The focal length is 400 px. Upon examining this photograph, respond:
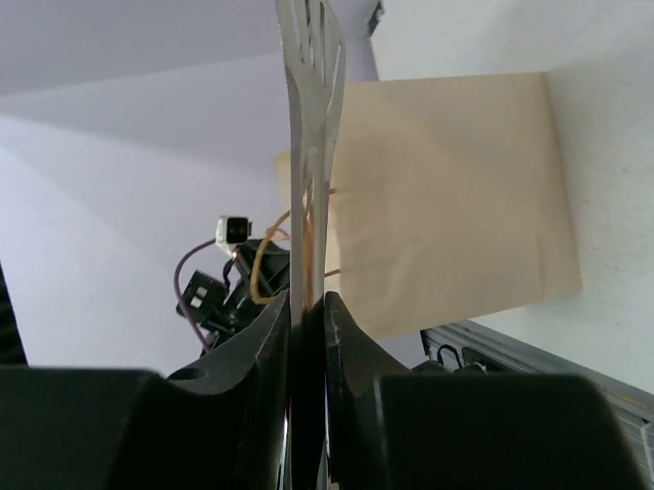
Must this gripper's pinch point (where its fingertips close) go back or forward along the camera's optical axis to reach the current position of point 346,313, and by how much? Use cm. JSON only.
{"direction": "back", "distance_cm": 3.4}

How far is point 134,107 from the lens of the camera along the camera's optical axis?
3.018 ft

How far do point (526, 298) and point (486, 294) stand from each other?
0.055m

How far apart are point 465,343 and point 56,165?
981 millimetres

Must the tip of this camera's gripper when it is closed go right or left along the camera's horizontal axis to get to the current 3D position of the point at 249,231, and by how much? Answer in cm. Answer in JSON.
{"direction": "left", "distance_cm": 11.8}

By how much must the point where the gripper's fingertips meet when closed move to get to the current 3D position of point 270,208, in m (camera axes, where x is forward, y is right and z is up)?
(0.848, -0.135, 0.122)

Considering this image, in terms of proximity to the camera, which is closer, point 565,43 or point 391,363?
point 391,363

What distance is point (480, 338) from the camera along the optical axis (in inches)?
30.24

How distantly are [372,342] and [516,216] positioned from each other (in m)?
0.418

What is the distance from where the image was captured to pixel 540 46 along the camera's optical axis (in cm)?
46.0

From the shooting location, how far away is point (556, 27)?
0.431 m

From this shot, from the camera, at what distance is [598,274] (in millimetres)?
452

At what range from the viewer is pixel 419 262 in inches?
16.64

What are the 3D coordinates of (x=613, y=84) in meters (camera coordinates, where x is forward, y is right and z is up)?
(0.382, 0.277, 0.161)

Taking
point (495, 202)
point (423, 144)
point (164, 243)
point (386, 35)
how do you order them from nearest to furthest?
point (423, 144) → point (495, 202) → point (386, 35) → point (164, 243)

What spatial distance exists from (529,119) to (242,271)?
41.2 centimetres

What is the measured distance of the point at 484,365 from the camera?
76.0 centimetres

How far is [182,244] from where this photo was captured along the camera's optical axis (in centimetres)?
95.9

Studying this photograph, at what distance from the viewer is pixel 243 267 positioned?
0.573 metres

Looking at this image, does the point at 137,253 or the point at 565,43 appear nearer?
the point at 565,43

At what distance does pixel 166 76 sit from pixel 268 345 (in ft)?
3.328

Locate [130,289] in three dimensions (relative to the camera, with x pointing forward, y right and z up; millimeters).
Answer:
(943, -467, -91)

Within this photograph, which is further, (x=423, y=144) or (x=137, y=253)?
(x=137, y=253)

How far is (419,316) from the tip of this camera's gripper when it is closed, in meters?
0.305

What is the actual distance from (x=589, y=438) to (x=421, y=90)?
418mm

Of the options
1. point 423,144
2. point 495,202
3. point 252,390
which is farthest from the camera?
point 495,202

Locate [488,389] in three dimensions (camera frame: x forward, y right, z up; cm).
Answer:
(3.3, 1.3, -1.1)
